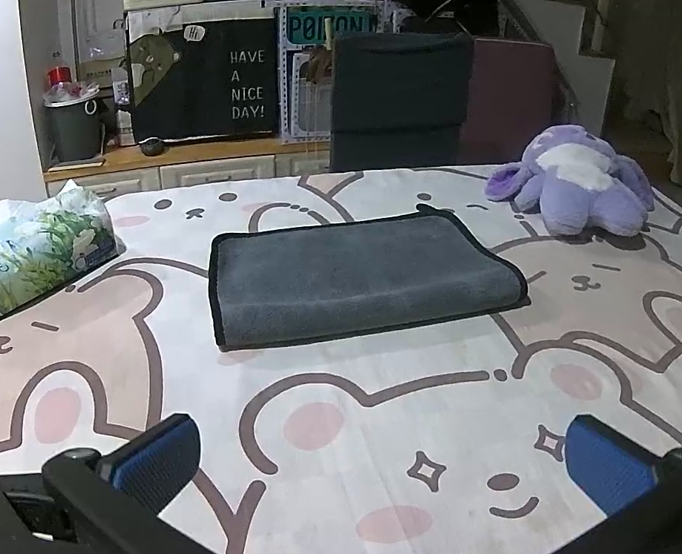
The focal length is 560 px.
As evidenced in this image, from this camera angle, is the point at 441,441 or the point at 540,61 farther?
the point at 540,61

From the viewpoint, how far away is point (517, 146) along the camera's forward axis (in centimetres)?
224.3

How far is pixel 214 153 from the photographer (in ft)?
7.374

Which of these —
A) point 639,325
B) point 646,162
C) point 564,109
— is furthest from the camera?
point 646,162

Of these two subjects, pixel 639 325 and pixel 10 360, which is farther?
pixel 639 325

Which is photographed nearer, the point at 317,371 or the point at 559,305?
the point at 317,371

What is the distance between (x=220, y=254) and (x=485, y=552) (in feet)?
1.345

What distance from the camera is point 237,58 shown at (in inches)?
83.21

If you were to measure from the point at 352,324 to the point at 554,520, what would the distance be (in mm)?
246

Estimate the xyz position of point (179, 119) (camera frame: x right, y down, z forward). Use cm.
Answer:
(-68.9, -66.5, 220.9)

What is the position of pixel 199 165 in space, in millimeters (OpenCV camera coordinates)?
(-590, -462, 2228)

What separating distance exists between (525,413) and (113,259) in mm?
471

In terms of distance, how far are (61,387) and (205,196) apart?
1.212 feet

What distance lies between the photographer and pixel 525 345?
19.46 inches

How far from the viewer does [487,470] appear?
0.378 meters

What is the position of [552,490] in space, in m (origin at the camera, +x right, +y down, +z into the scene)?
(0.152, 0.155, 0.360)

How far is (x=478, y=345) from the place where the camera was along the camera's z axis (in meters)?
0.496

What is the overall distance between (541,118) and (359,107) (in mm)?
1196

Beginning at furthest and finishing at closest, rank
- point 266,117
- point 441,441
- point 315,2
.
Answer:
point 266,117, point 315,2, point 441,441

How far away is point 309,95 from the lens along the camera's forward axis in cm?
220.3

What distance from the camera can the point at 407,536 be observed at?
13.06 inches

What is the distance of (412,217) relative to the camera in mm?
673

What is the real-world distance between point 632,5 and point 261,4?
2081mm
